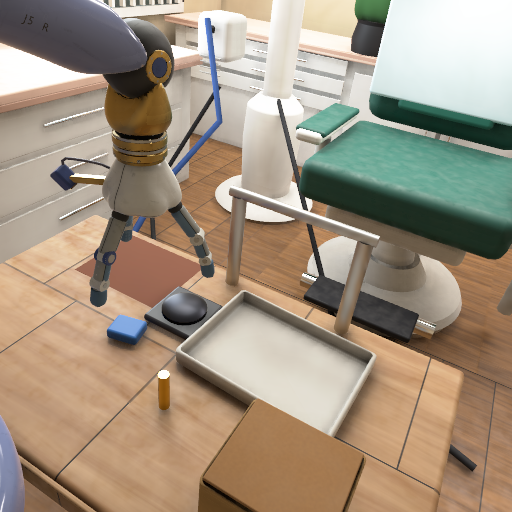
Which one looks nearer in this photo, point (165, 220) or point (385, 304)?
point (385, 304)

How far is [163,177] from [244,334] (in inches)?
17.34

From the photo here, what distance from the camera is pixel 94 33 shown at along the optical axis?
0.38m

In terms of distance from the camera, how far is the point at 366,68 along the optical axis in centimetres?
301.0

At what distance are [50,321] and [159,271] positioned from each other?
0.25 m

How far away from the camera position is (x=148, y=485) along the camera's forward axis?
2.028 ft

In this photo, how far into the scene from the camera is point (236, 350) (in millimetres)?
831

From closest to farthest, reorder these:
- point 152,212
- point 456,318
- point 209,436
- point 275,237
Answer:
1. point 152,212
2. point 209,436
3. point 456,318
4. point 275,237

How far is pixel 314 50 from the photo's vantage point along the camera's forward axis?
3062mm

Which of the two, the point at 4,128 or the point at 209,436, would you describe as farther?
the point at 4,128

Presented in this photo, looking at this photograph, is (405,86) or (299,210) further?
(405,86)

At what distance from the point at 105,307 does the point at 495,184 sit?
5.282 feet

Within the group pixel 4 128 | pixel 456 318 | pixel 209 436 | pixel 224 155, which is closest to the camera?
pixel 209 436

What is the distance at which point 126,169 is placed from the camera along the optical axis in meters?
0.49

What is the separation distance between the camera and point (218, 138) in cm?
384.8

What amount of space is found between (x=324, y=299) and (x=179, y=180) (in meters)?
1.66

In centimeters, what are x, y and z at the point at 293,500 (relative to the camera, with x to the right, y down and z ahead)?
(4.1, 26.9, 49.4)

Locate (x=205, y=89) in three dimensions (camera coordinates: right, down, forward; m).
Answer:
(-0.414, -1.365, 3.687)

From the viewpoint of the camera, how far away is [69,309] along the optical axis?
34.69 inches

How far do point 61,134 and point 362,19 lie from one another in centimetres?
204.5

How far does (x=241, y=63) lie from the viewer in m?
3.40

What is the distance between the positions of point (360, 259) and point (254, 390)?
294mm

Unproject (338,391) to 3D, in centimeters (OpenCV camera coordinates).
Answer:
(14.3, 23.4, 77.7)
